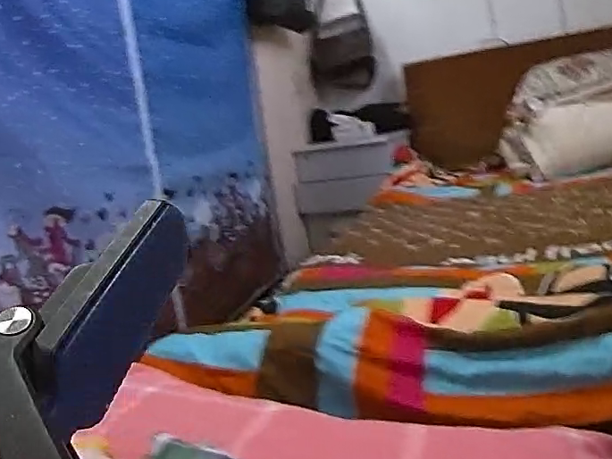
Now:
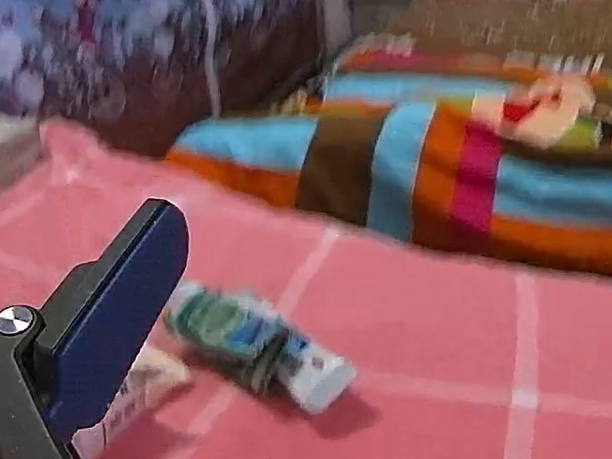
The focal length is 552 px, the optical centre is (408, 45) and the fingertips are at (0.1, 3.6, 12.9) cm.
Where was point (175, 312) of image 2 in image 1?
[154, 452]
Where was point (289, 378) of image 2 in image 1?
out of view
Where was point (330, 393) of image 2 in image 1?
out of view
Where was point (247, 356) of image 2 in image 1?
out of view
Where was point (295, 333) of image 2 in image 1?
out of view
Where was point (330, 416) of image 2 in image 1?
out of view
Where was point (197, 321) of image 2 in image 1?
out of view
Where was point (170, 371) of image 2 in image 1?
out of view
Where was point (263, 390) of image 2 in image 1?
out of view
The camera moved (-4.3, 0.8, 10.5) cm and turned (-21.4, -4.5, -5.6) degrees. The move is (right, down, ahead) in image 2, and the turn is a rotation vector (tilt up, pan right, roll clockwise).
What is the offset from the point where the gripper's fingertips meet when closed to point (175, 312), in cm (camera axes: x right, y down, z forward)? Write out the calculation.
Same point in image 1: (154, 452)
Lens distortion: too large to triangulate
Depth by eye ≈ 18.6 cm
Right of the camera ≈ -9.2 cm
Down from the camera ≈ 10.6 cm
Offset = (right, down, depth) - fingertips = (-9.2, 10.6, 18.6) - (0.1, 3.6, 12.9) = (-9.3, 7.0, 5.7) cm
Is that point where the fingertips would close? no
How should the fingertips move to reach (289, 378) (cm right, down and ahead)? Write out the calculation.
Same point in image 1: out of view, so can't triangulate
Depth by eye ≈ 16.0 cm
Right of the camera ≈ -4.1 cm
Down from the camera ≈ 11.4 cm
Offset = (right, down, depth) - fingertips = (-4.1, 11.4, 16.0) - (0.1, 3.6, 12.9) = (-4.2, 7.8, 3.1) cm
Is that point where the fingertips would close? no
